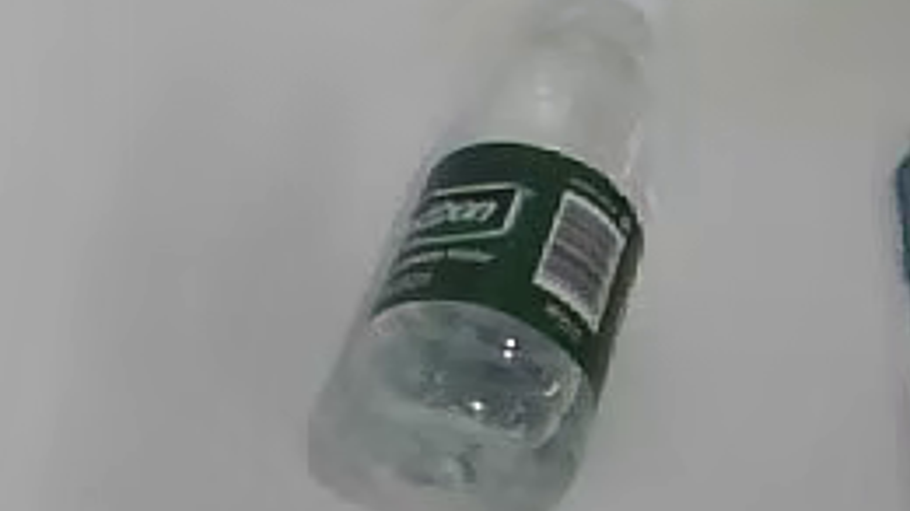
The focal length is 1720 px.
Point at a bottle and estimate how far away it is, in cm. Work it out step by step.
Position in the image: (463, 390)
Endpoints: (417, 199), (624, 292)
Size in the image = √((624 − 417)² + (292 − 199)²) = 227 px
Physical size ≈ 5.4 cm
Depth = focal length × physical size / size in the image = 1720 × 5.4 / 227 = 40.9 cm
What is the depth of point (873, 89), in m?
0.505
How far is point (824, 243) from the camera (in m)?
0.465
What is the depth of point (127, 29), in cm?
52.3
